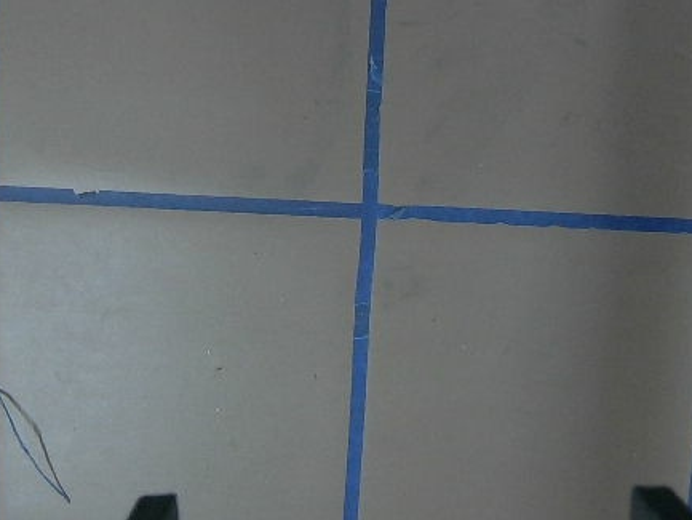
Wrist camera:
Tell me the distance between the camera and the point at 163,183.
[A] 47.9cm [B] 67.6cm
[A] 47.9cm
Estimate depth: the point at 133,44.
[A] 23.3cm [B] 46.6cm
[B] 46.6cm
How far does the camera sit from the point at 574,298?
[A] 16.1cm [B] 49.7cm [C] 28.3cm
[B] 49.7cm
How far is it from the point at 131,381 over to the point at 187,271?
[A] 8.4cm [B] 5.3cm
[A] 8.4cm
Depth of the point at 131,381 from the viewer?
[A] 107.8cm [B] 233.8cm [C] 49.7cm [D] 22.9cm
[C] 49.7cm
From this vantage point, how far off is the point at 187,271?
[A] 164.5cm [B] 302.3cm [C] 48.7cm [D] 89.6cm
[C] 48.7cm
